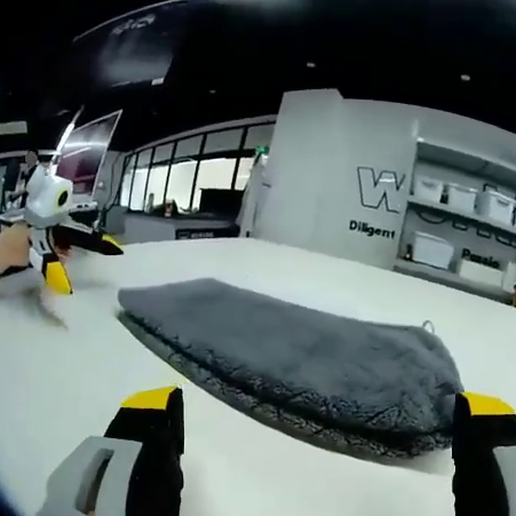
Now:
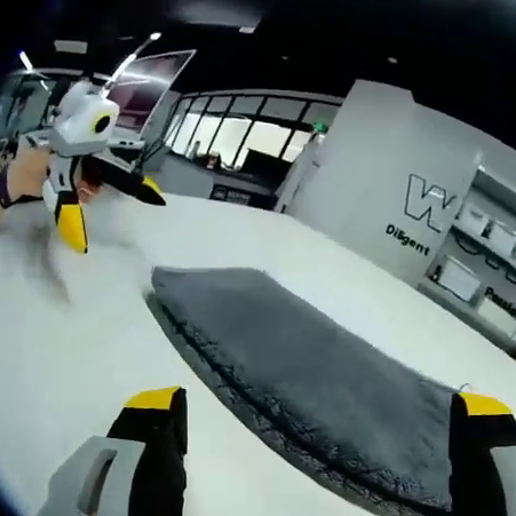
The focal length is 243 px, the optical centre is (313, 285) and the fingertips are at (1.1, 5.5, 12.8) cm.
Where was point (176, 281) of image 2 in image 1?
[140, 297]
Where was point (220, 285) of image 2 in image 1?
[180, 294]
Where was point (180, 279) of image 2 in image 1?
[143, 295]
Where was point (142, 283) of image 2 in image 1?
[112, 305]
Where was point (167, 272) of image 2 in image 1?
[130, 292]
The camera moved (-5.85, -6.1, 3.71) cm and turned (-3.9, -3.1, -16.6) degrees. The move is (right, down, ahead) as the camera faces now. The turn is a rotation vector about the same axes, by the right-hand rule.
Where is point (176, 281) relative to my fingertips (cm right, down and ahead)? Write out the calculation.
Match in image 1: (140, 297)
Lens distortion: too large to triangulate
Depth by eye ≈ 21.1 cm
Right of the camera ≈ -13.5 cm
Down from the camera ≈ -0.3 cm
Offset = (right, down, depth) − fingertips = (-13.5, -0.3, 21.1) − (1.1, 5.5, 12.8) = (-14.6, -5.8, 8.3) cm
Between the fingers? no
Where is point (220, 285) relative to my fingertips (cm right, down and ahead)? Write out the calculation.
Match in image 1: (180, 294)
Lens distortion: too large to triangulate
Depth by eye ≈ 25.3 cm
Right of the camera ≈ -10.3 cm
Down from the camera ≈ 0.0 cm
Offset = (right, down, depth) − fingertips = (-10.3, 0.0, 25.3) − (1.1, 5.5, 12.8) = (-11.4, -5.5, 12.5) cm
Between the fingers? no
